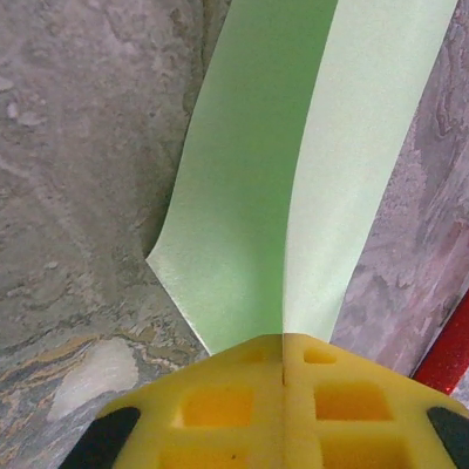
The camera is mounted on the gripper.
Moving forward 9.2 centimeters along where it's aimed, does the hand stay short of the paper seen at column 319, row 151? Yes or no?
No.
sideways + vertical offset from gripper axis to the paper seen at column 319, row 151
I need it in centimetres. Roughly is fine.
right: 1 / up: 3
